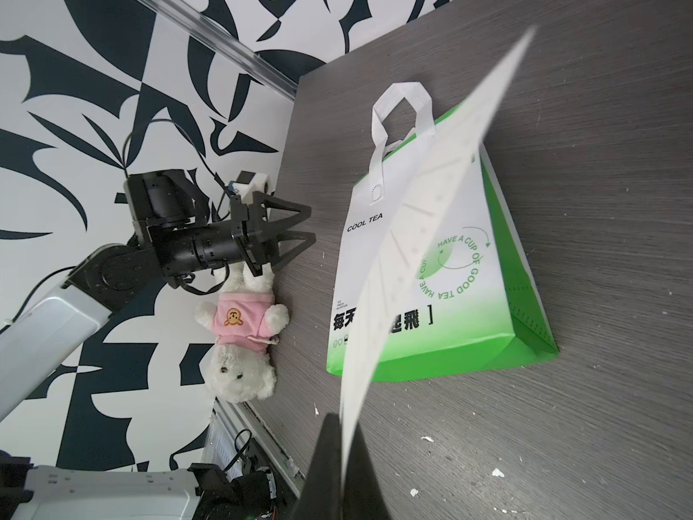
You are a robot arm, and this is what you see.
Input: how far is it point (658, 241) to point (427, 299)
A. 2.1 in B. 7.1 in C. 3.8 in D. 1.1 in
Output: B
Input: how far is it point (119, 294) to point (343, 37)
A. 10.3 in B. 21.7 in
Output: B
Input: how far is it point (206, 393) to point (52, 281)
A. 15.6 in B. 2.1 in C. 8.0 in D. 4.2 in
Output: A
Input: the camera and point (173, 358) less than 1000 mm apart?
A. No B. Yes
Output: B
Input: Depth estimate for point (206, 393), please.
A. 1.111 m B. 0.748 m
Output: B
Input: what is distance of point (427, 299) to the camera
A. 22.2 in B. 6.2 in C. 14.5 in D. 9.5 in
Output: D
